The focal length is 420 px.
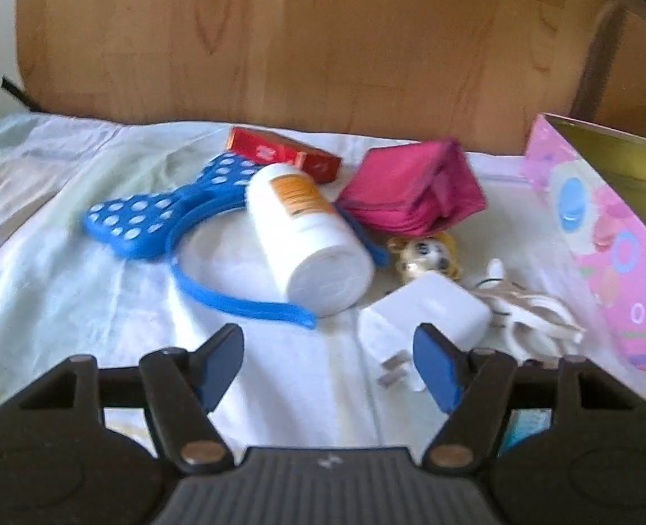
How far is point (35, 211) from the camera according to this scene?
0.296 meters

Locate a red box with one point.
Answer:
[286, 152]

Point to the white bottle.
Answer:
[306,238]

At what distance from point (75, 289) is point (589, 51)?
22.39 inches

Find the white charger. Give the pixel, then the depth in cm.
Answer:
[426,307], 21.0 cm

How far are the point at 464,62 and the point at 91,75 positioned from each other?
0.443 m

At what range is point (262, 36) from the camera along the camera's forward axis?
39.7cm

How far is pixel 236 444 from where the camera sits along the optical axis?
0.164 m

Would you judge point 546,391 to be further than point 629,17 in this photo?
No

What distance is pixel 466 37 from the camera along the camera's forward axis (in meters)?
0.398

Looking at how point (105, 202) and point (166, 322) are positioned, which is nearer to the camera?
point (166, 322)

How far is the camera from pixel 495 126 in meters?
0.463

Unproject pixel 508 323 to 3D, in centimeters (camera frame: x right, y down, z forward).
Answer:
(10.8, 3.7, 22.9)

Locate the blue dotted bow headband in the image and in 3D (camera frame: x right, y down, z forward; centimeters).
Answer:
(167, 221), at (-10.3, -2.6, 26.5)

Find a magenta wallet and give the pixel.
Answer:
[412,192]

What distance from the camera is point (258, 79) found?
429 millimetres

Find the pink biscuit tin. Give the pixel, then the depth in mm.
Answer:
(612, 231), 248 mm

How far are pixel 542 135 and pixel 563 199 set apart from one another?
0.304ft

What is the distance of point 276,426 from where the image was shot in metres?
0.176

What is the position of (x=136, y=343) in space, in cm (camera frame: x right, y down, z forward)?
(-9.8, 4.4, 20.5)

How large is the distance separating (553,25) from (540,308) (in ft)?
1.195

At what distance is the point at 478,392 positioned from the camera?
0.266 feet

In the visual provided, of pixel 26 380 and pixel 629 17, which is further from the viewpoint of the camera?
pixel 629 17
